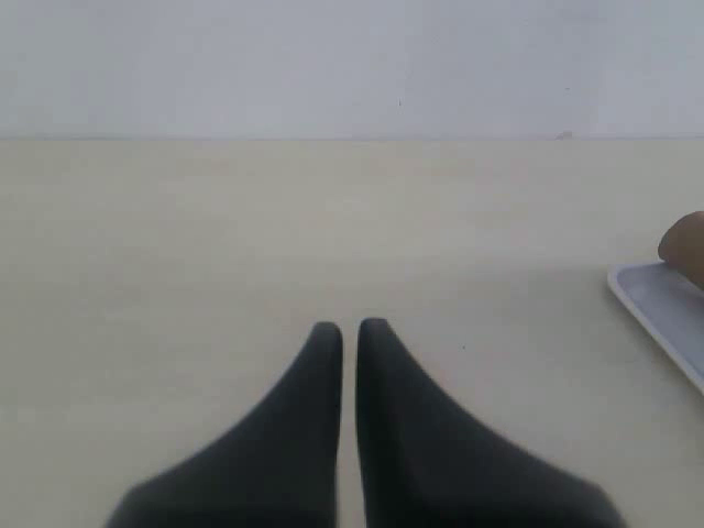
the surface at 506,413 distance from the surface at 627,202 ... 32.9cm
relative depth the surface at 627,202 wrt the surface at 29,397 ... 23.0cm
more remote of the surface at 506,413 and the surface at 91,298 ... The surface at 91,298
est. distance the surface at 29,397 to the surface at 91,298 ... 9.3cm
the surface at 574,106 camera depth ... 67.1cm
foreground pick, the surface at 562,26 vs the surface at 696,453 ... The surface at 696,453
